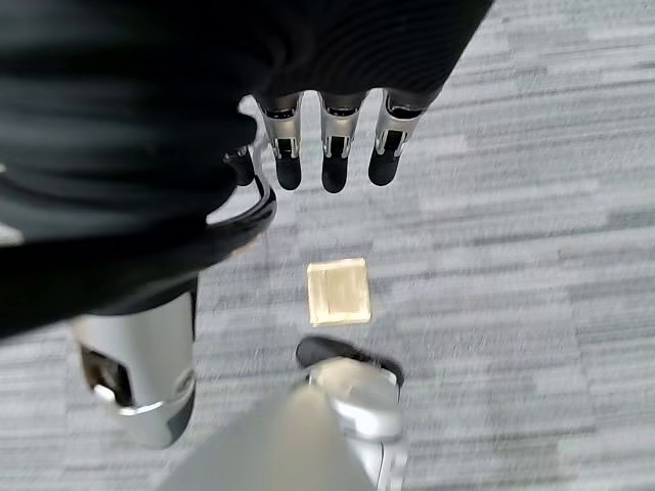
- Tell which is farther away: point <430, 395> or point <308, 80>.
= point <430, 395>
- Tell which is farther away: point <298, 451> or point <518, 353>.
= point <518, 353>
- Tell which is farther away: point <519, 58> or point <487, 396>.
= point <519, 58>
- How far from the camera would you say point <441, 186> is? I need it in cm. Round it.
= 63
